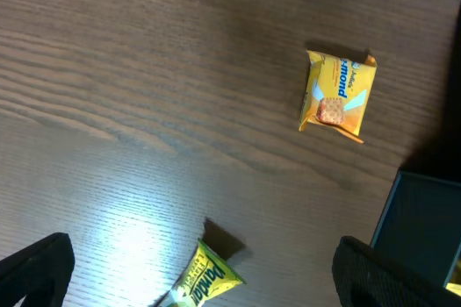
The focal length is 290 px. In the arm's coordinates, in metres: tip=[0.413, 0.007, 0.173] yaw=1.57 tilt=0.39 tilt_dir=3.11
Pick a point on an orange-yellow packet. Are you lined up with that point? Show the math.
Orange-yellow packet: pixel (339, 92)
Going straight down, the gripper lands at: (197, 172)
Gap right in the image ~ 0.119 m
Gap up in the image ~ 0.073 m
Image right, in the arm's axes = (cos(yaw), sin(yaw)) = (cos(1.57), sin(1.57)) = (0.001, 1.000)
Image up, in the arm's axes = (-sin(yaw), cos(yaw)) = (-1.000, 0.001)
Move = gap right * image right + gap up * image up = 0.119 * (0.001, 1.000) + 0.073 * (-1.000, 0.001) = (-0.073, 0.119) m
Goal = tip + move = (0.413, 0.007) + (-0.073, 0.119) = (0.340, 0.126) m
Distance to move = sqrt((-0.073)**2 + 0.119**2) = 0.140 m
Lined up (within 0.02 m)? 0.140 >= 0.02, so no
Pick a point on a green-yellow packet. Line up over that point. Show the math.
Green-yellow packet: pixel (208, 279)
Going straight down, the gripper lands at: (197, 172)
Gap right in the image ~ 0.010 m
Gap up in the image ~ -0.090 m
Image right, in the arm's axes = (cos(yaw), sin(yaw)) = (cos(1.57), sin(1.57)) = (0.001, 1.000)
Image up, in the arm's axes = (-sin(yaw), cos(yaw)) = (-1.000, 0.001)
Move = gap right * image right + gap up * image up = 0.010 * (0.001, 1.000) + (-0.090) * (-1.000, 0.001) = (0.090, 0.010) m
Goal = tip + move = (0.413, 0.007) + (0.090, 0.010) = (0.503, 0.017) m
Distance to move = sqrt(0.090**2 + 0.010**2) = 0.091 m
Already lined up (within 0.02 m)? 0.091 >= 0.02, so no
